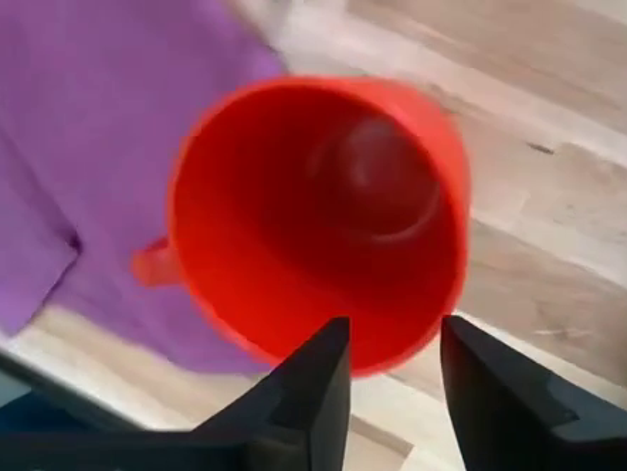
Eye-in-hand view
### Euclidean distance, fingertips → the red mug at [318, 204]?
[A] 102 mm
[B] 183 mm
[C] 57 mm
[A]

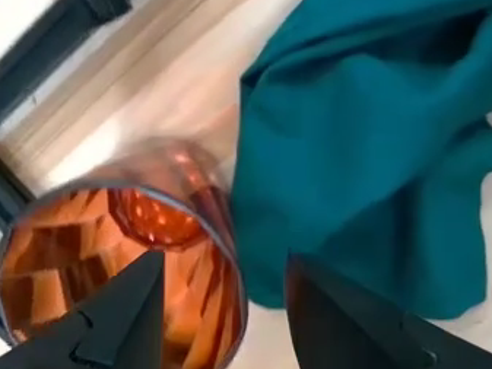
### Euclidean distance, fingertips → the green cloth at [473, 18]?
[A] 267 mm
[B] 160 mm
[B]

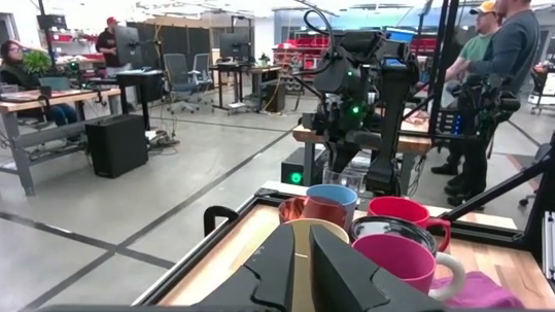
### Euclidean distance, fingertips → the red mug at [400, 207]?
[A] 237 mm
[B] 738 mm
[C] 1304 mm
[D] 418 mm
[D]

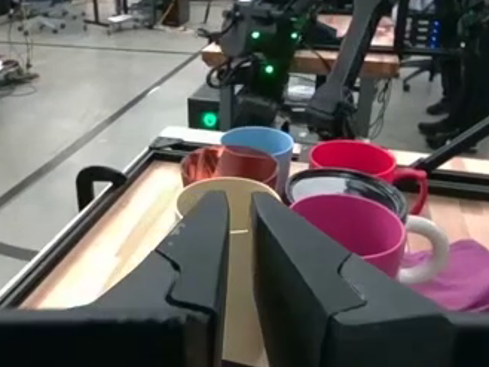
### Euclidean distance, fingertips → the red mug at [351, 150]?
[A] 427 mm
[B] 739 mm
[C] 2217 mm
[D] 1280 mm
[A]

